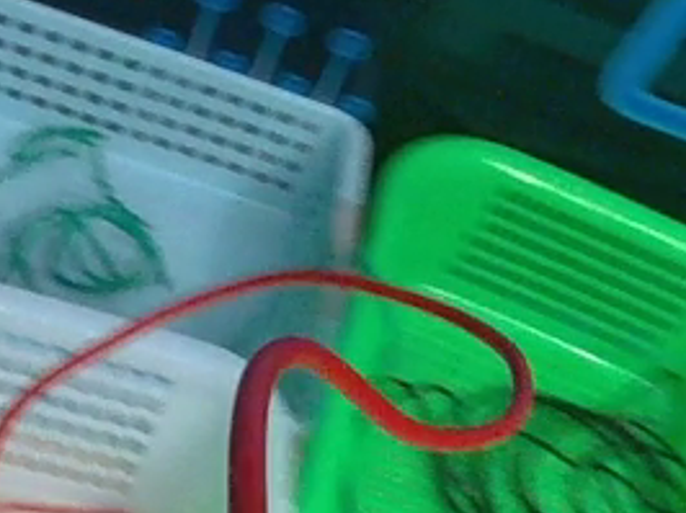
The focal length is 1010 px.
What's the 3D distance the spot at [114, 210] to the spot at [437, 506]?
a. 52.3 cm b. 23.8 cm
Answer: b
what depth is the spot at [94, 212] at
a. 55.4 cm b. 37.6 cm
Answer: a
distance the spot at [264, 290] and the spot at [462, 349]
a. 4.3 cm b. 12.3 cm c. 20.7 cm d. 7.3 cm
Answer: b
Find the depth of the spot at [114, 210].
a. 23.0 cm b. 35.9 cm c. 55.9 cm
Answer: c
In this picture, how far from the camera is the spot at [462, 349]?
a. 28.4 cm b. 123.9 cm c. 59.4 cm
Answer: c
